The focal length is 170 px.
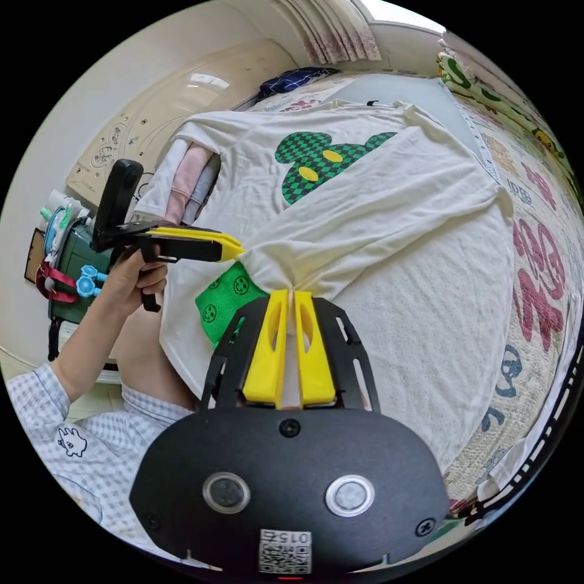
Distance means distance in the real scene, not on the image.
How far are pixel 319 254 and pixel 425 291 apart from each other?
159 mm

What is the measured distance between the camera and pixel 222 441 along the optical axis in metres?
0.040

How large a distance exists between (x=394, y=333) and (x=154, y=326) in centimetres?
61.2

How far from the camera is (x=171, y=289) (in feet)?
1.449

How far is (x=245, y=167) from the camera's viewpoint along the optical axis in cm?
45.2

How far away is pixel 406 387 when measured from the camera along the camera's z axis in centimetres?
17.1

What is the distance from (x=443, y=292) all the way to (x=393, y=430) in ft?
0.746

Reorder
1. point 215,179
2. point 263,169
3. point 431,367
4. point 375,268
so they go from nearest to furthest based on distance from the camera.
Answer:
point 431,367 → point 375,268 → point 263,169 → point 215,179

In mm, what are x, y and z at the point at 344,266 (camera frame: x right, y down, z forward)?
(76, -42, 230)

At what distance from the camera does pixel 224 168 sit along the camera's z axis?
472 millimetres

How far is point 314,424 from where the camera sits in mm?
45

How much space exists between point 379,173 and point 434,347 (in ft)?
0.973

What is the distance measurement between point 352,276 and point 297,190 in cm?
23.9

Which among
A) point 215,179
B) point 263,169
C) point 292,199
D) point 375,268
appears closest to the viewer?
point 375,268

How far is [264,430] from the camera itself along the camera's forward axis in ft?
0.144

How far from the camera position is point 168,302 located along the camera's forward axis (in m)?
0.434

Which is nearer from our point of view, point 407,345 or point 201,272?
point 407,345

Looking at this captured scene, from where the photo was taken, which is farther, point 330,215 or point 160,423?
point 160,423

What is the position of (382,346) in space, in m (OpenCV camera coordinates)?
(0.121, 0.065, 0.198)

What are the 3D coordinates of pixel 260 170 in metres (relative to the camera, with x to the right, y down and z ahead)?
(-0.086, -0.372, 0.419)

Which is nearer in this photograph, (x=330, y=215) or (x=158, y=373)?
(x=330, y=215)

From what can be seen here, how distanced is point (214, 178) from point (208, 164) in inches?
2.40

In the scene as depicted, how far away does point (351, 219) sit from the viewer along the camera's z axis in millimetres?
244
